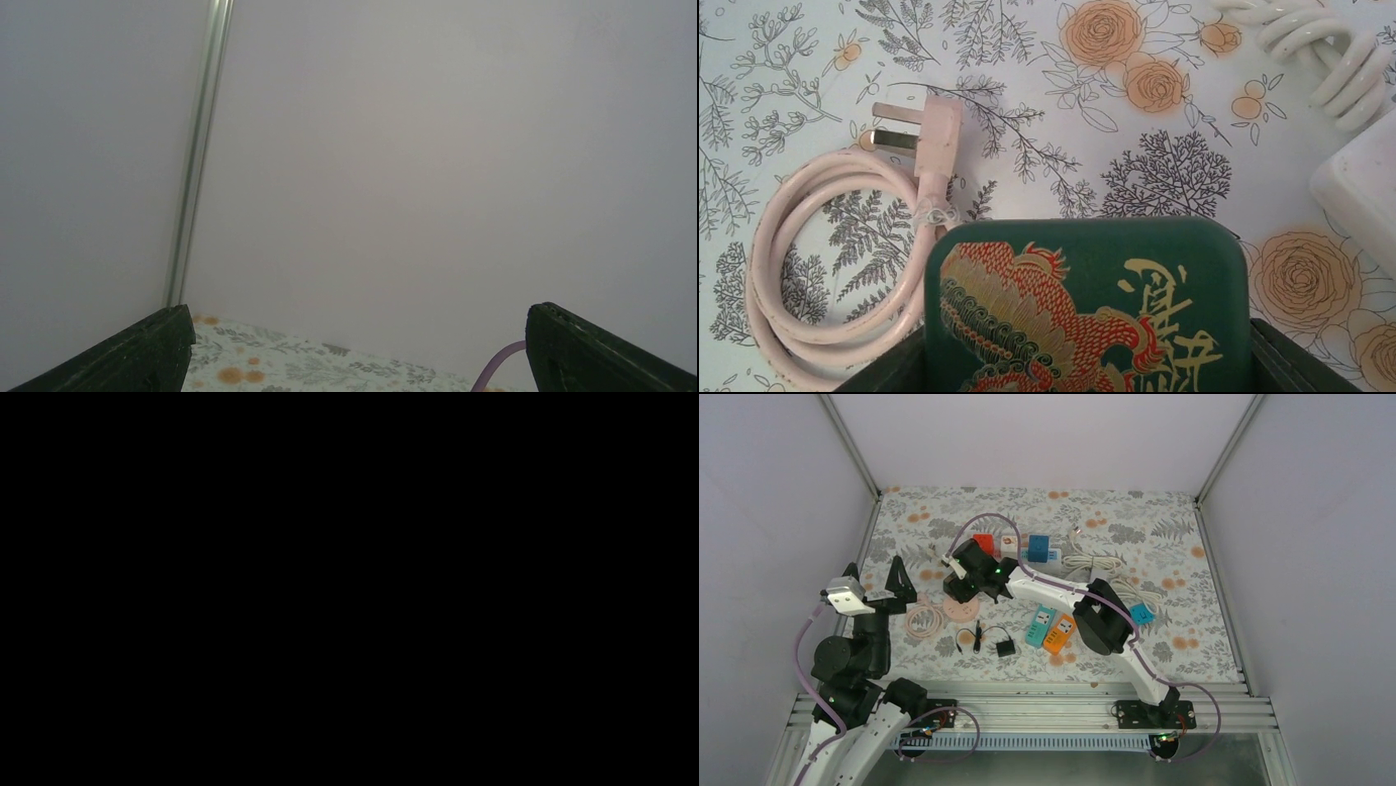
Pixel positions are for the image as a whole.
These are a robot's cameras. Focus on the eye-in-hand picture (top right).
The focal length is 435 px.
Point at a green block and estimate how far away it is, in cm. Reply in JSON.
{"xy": [1079, 330], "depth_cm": 7.4}
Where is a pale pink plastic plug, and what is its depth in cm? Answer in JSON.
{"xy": [936, 138], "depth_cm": 17.4}
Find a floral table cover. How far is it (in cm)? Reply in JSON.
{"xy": [1140, 6], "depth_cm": 21.8}
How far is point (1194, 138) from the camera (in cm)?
19.4
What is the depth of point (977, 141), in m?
0.210
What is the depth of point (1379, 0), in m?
0.199
